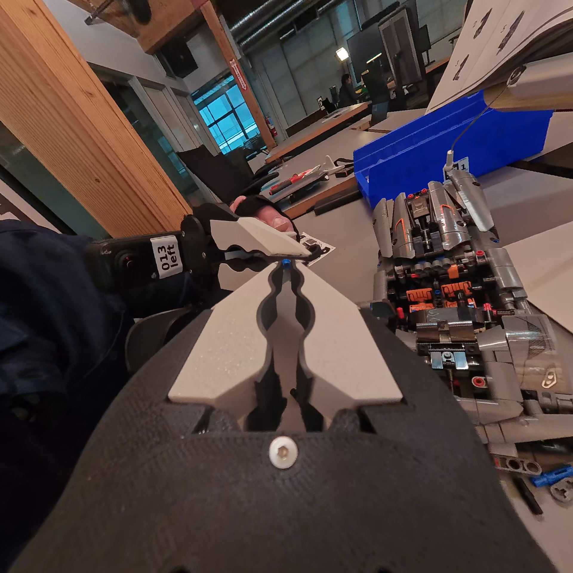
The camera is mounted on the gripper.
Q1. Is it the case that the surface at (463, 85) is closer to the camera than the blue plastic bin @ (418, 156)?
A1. yes

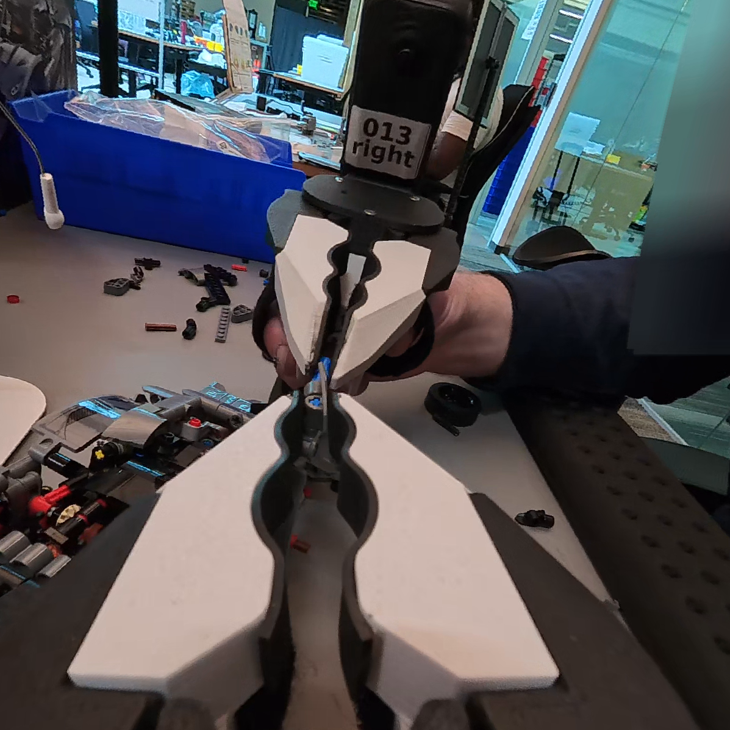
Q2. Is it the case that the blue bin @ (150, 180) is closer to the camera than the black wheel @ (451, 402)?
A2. no

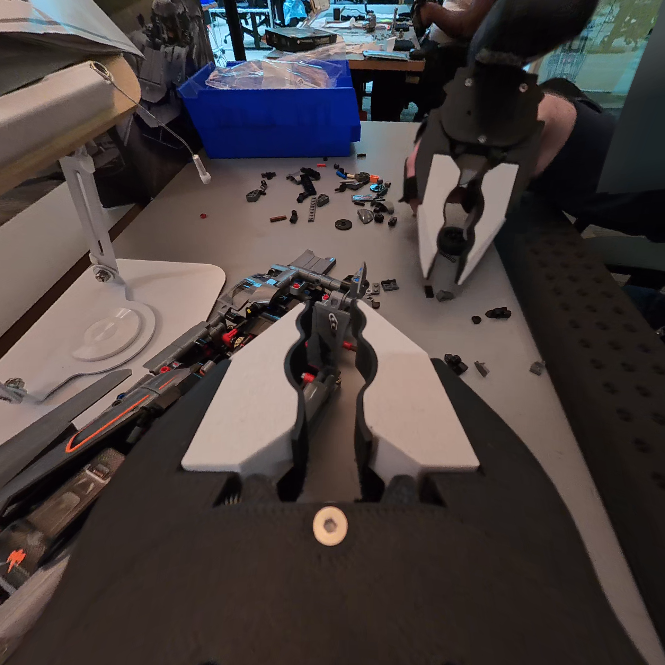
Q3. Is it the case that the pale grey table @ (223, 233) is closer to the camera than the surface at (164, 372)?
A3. no

